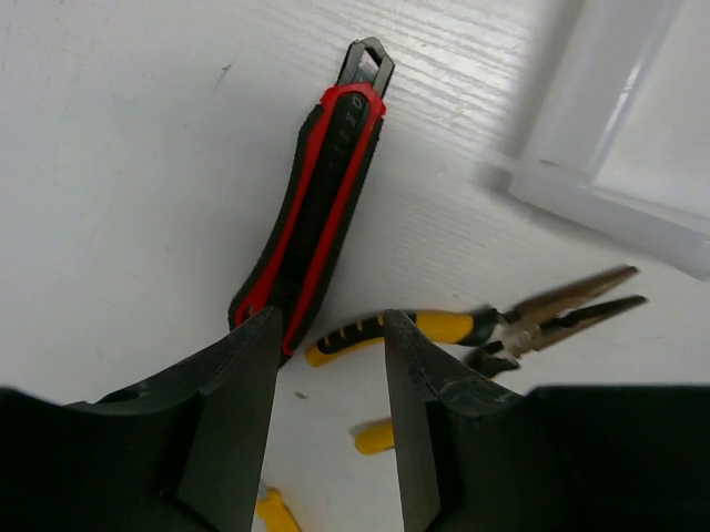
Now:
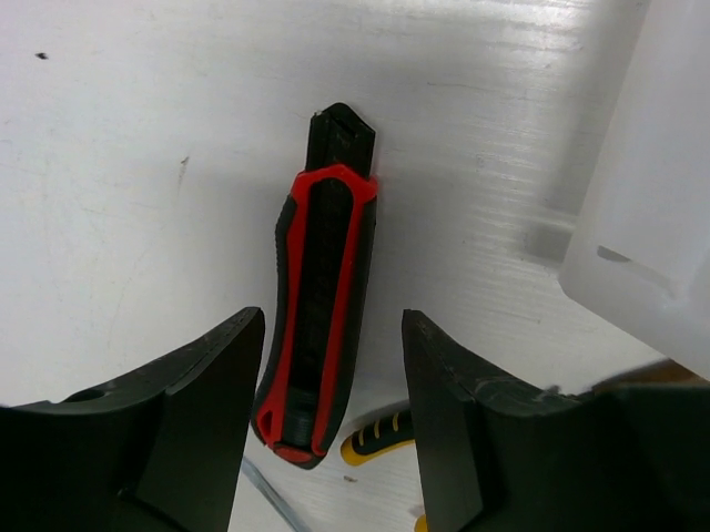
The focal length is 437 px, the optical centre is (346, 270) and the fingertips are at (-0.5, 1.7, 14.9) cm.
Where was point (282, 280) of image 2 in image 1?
[295, 175]
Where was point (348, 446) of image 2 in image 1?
[314, 345]
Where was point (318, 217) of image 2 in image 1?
[337, 126]
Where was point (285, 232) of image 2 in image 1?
[307, 133]
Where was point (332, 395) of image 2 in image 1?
[310, 297]
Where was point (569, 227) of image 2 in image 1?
[514, 168]
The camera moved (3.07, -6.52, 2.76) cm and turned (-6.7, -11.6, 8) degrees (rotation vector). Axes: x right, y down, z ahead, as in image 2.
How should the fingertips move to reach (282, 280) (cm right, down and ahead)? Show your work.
In image 1: (295, 175)
Lens distortion: small
With the camera's turn undone = (295, 175) rotated by (6.7, 11.6, -8) degrees = (367, 123)
Shift in y = 123 - 280 = -157 px
Pixels from centre = 123 - 270 = -147 px
Depth = (focal length * move down - pixels from centre * move ahead) / shift = (437 * (-6.52) - (-147) * 2.76) / (-157) = (-2849.24 - (-405.72)) / (-157) = -2443.52 / (-157) = 15.6 cm
Right of the camera = (x - centre x) * depth / focal length = (282 - 346) * 15.6 / 437 = -2.3 cm
Down from the camera = (y - centre y) * depth / focal length = (280 - 270) * 15.6 / 437 = 0.4 cm
From the fingertips = (right, down, depth) - fingertips = (-2.3, 0.4, 15.6) - (-0.5, 1.7, 14.9) = (-1.8, -1.3, 0.7) cm
Between the fingers? maybe
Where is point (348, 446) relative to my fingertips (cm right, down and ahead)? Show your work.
In image 1: (314, 345)
Lens distortion: small
With the camera's turn undone = (314, 345) rotated by (6.7, 11.6, -8) degrees = (410, 291)
Shift in y = 291 - 446 = -155 px
Pixels from centre = 291 - 270 = 21 px
Depth = (focal length * move down - pixels from centre * move ahead) / shift = (437 * (-6.52) - 21 * 2.76) / (-155) = (-2849.24 - 57.96) / (-155) = -2907.2 / (-155) = 18.8 cm
Right of the camera = (x - centre x) * depth / focal length = (348 - 346) * 18.8 / 437 = 0.1 cm
Down from the camera = (y - centre y) * depth / focal length = (446 - 270) * 18.8 / 437 = 7.6 cm
From the fingertips = (right, down, depth) - fingertips = (0.1, 7.6, 18.8) - (-0.5, 1.7, 14.9) = (0.6, 5.9, 3.9) cm
Between the fingers? no
